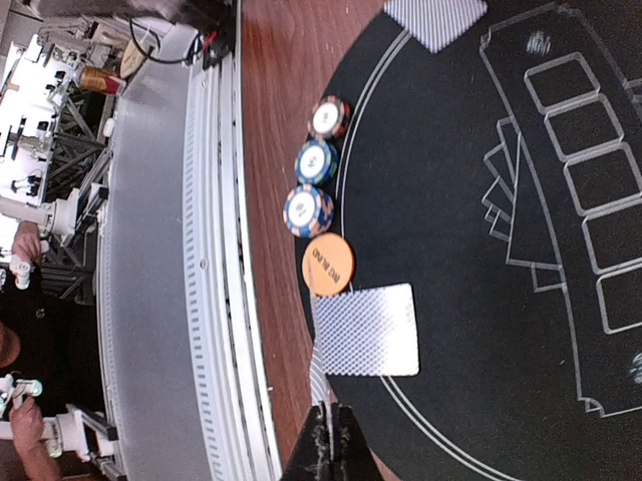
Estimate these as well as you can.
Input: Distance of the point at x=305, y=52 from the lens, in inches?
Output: 12.9
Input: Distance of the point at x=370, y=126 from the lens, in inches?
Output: 10.3
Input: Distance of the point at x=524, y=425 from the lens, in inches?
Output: 6.4
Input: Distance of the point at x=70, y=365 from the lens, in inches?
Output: 30.1
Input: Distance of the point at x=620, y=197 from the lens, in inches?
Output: 5.8
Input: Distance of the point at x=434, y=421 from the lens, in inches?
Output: 7.8
